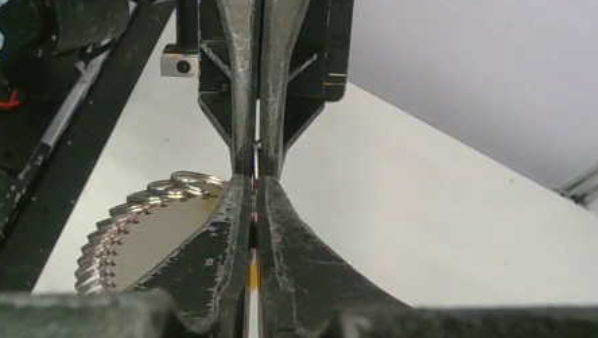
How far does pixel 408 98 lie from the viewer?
0.872m

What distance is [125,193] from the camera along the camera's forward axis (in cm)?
50.4

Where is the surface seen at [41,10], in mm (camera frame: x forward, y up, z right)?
(396, 114, -185)

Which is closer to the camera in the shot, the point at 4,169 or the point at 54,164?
the point at 4,169

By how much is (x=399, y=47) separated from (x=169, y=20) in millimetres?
327

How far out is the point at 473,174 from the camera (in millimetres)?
802

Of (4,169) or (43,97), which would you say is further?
(43,97)

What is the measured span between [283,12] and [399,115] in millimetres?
620

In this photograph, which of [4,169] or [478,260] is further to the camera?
[478,260]

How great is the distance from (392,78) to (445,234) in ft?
0.847

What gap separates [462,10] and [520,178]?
0.264m

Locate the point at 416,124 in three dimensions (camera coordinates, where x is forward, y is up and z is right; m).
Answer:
(0.799, 0.062, 0.159)

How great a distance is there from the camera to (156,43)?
62.9 cm

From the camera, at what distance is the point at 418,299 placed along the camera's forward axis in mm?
617

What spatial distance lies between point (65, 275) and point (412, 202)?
41.2cm

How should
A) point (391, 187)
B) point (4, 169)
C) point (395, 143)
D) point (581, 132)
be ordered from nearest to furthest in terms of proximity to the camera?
1. point (4, 169)
2. point (391, 187)
3. point (395, 143)
4. point (581, 132)

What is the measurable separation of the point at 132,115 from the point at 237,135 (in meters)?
0.412

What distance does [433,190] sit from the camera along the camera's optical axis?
0.735 m

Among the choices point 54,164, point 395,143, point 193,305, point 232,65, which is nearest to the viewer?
point 193,305

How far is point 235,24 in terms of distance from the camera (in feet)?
0.602

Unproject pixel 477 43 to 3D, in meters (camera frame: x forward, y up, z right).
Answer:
(0.789, 0.170, 0.240)

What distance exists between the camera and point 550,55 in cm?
79.2

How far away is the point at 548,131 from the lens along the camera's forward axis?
0.887 meters
